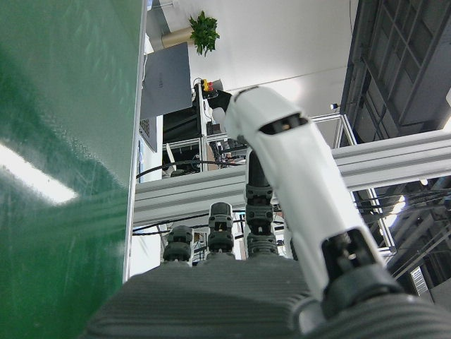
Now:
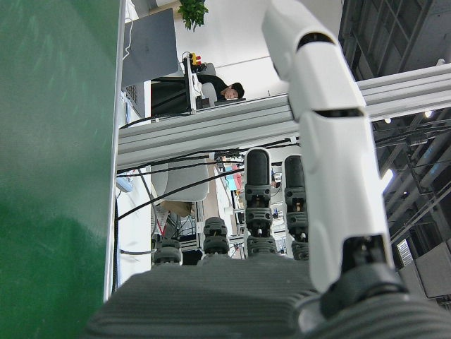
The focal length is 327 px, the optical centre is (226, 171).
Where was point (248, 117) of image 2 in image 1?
hidden
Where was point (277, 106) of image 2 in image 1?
hidden
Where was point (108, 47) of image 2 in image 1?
[126, 109]
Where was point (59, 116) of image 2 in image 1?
[71, 211]
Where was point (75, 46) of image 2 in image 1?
[90, 121]
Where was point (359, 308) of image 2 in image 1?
on the gripper
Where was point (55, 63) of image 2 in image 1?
[68, 150]
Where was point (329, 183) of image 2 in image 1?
moved
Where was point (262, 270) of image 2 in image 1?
on the gripper
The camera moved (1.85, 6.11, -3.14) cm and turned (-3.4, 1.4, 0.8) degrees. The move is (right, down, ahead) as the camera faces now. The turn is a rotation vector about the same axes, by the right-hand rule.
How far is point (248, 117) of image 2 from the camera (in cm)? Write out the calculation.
In image 1: hidden, so can't triangulate
Depth ≈ 51.4 cm
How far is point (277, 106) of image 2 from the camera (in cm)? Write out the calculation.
In image 1: hidden, so can't triangulate
Depth ≈ 51.3 cm
